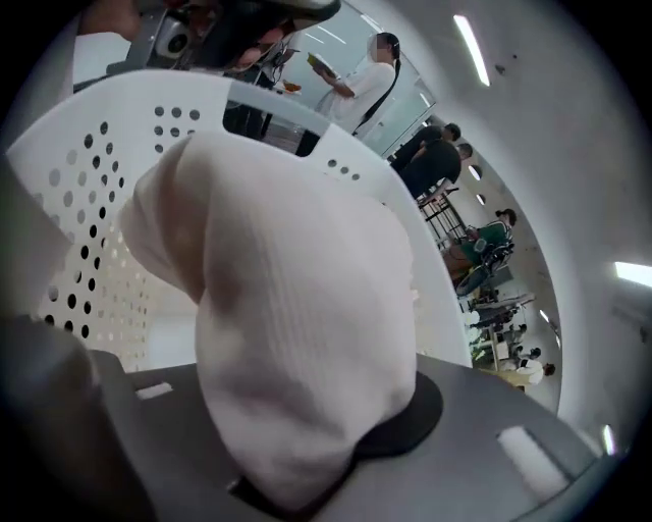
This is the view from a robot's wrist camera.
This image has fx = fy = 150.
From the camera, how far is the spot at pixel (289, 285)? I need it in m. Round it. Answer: About 0.13 metres
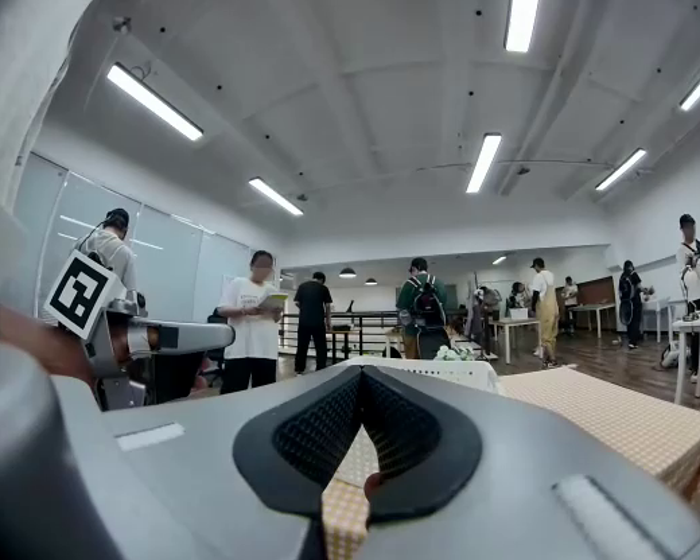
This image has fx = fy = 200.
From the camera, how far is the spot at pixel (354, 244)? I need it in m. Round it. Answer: About 4.26 metres
